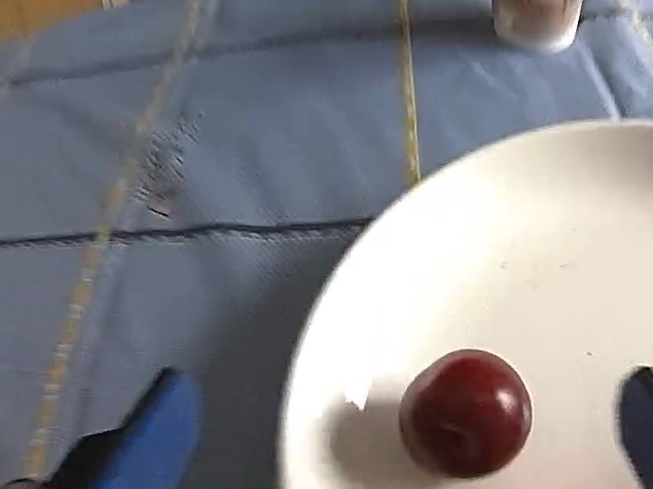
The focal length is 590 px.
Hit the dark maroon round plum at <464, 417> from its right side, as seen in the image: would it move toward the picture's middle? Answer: yes
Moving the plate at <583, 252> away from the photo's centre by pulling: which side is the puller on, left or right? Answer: right
